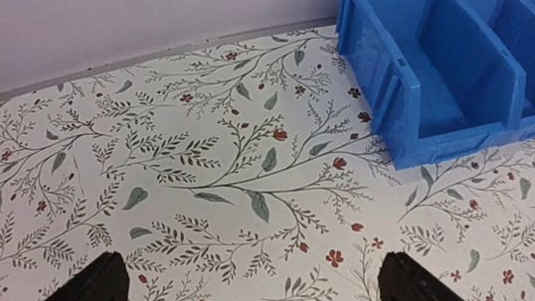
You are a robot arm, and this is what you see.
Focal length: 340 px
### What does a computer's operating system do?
It manages the computer's hardware and lets other programs run on it.

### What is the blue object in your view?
It looks like a plastic bin or tray with separate compartments.

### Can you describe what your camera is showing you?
A blue plastic container with compartments sits on a white surface patterned with leafy branches and small red flowers, with dark gripper tips at the bottom edge of the view.

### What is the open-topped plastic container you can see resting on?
A white surface with a floral pattern

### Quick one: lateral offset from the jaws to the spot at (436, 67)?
right 26.1 cm

